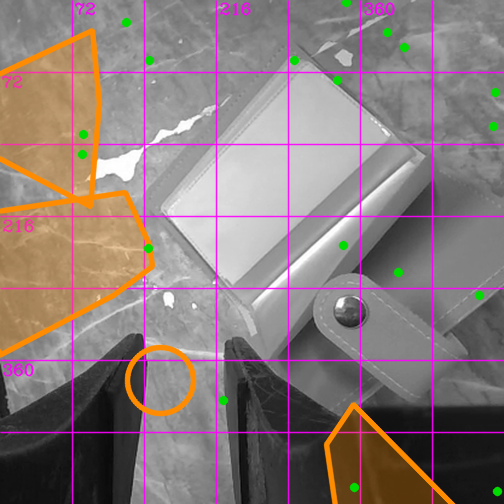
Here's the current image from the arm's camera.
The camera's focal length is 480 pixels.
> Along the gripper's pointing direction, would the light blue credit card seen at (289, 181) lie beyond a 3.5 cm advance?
yes
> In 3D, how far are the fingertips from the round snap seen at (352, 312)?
Measured from the fingertips, the round snap seen at (352, 312) is 4.9 cm away.
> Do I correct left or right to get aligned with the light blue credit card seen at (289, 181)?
Horizontally, the light blue credit card seen at (289, 181) is offset from the gripper to the right.
